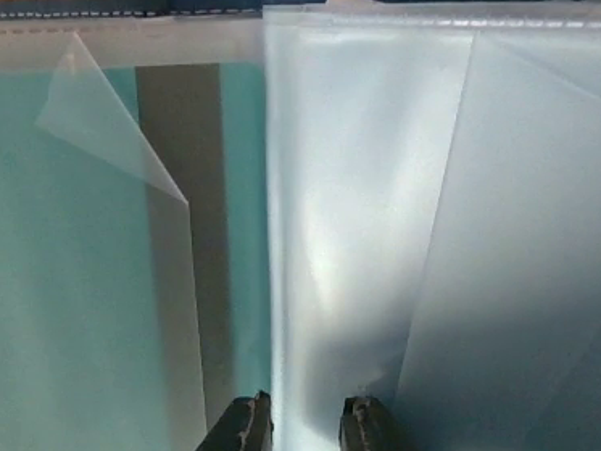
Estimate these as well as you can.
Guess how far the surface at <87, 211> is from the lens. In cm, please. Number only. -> 8.0
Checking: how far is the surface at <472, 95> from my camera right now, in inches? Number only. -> 2.8
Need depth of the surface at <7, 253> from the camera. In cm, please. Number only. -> 7.4
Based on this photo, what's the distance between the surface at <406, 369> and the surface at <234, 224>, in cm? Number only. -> 3.3
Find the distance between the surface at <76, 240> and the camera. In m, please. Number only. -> 0.080
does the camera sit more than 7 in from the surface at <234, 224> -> no
